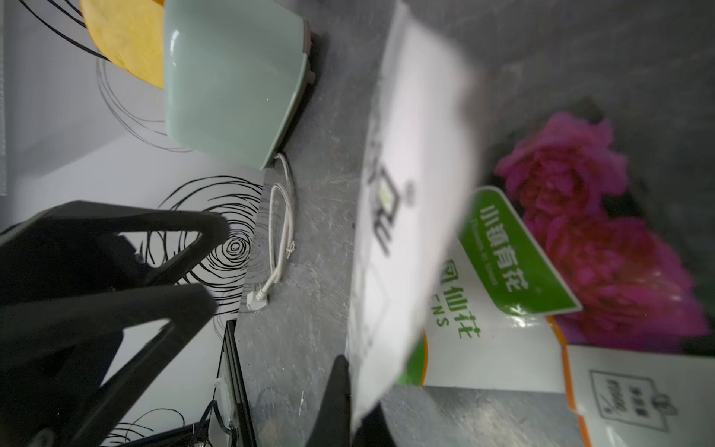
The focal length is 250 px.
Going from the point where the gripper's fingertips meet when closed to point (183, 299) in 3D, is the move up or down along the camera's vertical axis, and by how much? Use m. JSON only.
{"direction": "up", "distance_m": 0.024}

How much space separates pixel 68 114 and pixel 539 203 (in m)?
0.63

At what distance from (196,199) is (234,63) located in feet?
1.06

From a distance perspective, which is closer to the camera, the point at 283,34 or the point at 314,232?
the point at 314,232

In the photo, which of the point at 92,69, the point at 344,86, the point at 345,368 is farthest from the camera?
the point at 92,69

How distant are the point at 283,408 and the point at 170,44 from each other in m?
0.41

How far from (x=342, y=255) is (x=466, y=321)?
0.399 feet

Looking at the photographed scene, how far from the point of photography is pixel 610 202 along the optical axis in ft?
0.30

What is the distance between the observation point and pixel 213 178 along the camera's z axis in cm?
52.4

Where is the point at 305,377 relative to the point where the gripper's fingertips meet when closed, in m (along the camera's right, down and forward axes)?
(-0.049, 0.105, 0.176)

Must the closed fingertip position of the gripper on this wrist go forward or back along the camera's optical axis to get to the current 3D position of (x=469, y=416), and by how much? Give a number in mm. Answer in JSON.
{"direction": "forward", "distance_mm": 30}

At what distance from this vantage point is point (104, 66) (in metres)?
0.41

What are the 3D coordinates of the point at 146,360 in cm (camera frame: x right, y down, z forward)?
(-7.7, 4.8, 9.4)

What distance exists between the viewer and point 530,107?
0.396 feet

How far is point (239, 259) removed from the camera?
1.953 feet

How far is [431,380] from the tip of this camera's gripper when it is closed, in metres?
0.08

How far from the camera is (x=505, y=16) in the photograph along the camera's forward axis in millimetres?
135

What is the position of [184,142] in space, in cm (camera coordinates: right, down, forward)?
(-25.0, -11.3, 37.8)

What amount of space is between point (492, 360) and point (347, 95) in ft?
0.81

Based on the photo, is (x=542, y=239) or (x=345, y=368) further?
(x=542, y=239)

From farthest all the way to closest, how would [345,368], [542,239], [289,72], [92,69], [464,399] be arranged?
1. [92,69]
2. [289,72]
3. [464,399]
4. [542,239]
5. [345,368]

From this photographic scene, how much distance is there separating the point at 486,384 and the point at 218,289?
61.0cm

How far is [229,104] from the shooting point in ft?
1.07

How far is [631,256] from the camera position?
0.09 m

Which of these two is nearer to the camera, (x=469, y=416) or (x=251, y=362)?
(x=469, y=416)

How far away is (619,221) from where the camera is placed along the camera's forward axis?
0.09m

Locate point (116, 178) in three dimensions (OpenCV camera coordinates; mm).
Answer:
(-421, -75, 449)
